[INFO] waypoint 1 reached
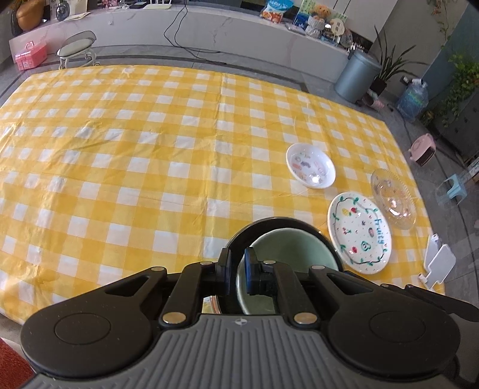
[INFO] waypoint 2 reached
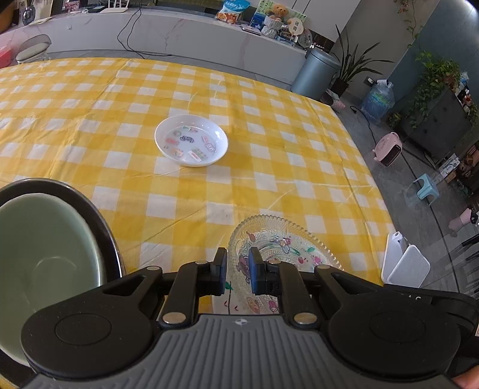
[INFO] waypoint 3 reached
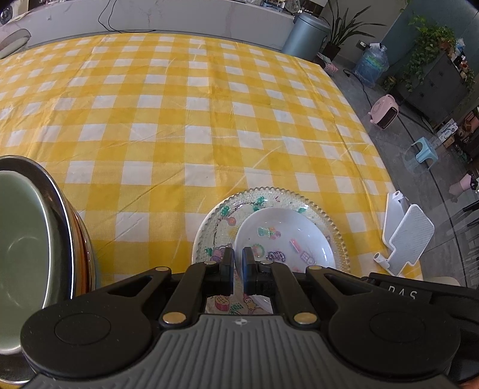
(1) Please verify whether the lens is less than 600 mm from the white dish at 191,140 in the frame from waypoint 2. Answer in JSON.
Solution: {"value": true}
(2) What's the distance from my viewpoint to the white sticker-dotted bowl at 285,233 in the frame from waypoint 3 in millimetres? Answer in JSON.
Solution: {"value_mm": 184}
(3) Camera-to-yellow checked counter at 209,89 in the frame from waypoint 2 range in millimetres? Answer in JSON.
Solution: {"value_mm": 368}
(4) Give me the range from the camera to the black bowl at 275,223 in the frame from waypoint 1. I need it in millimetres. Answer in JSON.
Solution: {"value_mm": 182}
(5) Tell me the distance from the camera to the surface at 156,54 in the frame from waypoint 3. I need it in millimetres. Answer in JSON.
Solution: {"value_mm": 295}
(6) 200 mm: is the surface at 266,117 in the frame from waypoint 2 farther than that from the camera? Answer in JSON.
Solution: {"value": true}
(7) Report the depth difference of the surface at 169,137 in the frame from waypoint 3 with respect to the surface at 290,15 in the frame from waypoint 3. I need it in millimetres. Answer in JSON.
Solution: {"value_mm": -906}
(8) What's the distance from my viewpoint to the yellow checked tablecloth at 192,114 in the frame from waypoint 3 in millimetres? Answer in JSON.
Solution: {"value_mm": 248}
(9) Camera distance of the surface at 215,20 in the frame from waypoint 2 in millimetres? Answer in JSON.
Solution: {"value_mm": 1180}
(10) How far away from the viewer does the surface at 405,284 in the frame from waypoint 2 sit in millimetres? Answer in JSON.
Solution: {"value_mm": 224}
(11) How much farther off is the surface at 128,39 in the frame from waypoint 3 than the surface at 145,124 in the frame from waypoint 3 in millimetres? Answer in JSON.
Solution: {"value_mm": 84}
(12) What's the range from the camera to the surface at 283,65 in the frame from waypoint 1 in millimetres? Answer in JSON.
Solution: {"value_mm": 1392}
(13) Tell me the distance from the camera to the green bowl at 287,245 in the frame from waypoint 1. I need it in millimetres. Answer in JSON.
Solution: {"value_mm": 178}
